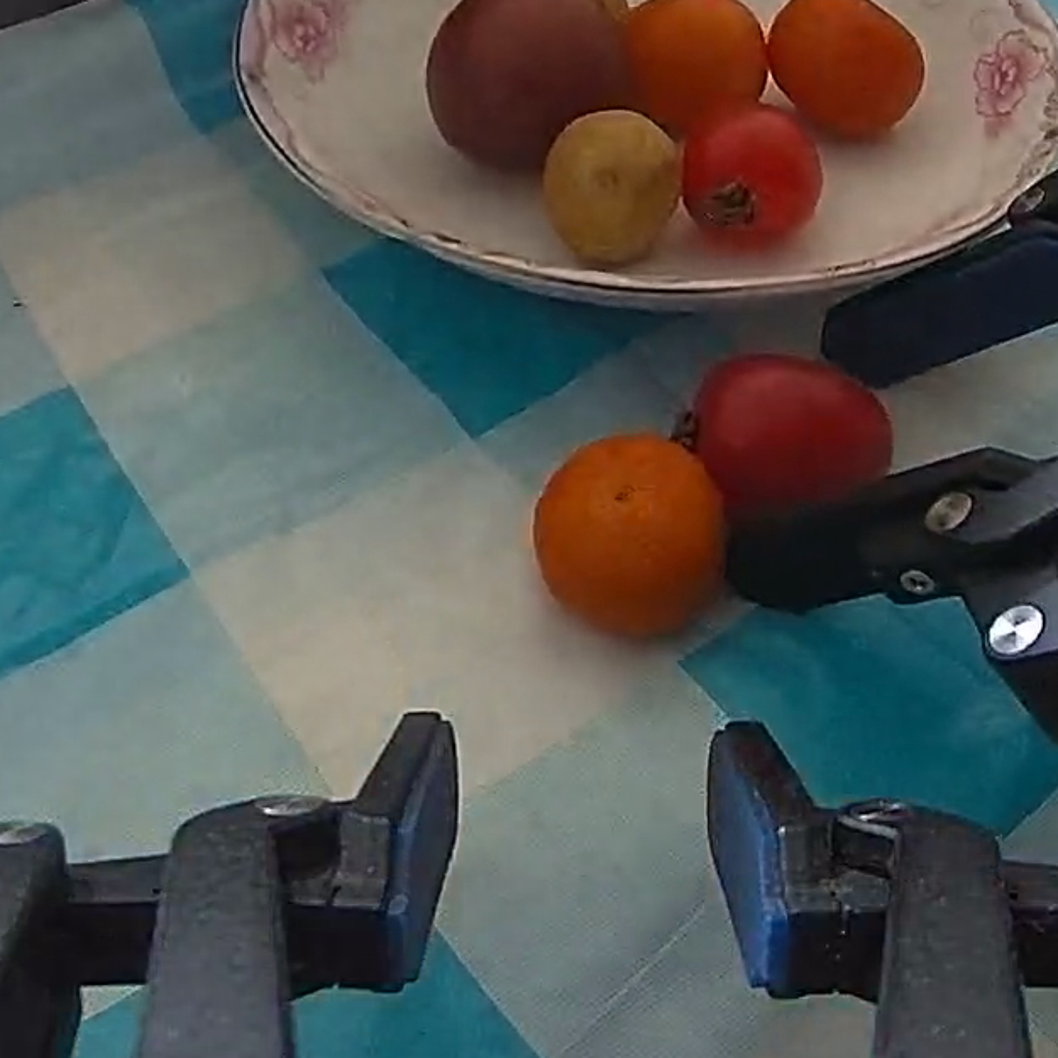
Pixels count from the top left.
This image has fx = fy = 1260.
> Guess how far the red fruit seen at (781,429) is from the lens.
Somewhere near 19.7 cm.
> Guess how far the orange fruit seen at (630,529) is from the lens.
Somewhere near 18.6 cm.
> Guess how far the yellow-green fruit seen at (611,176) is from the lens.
Somewhere near 22.9 cm.
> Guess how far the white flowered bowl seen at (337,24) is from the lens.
Somewhere near 27.5 cm.
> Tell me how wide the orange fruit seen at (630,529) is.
2.9 cm or so.
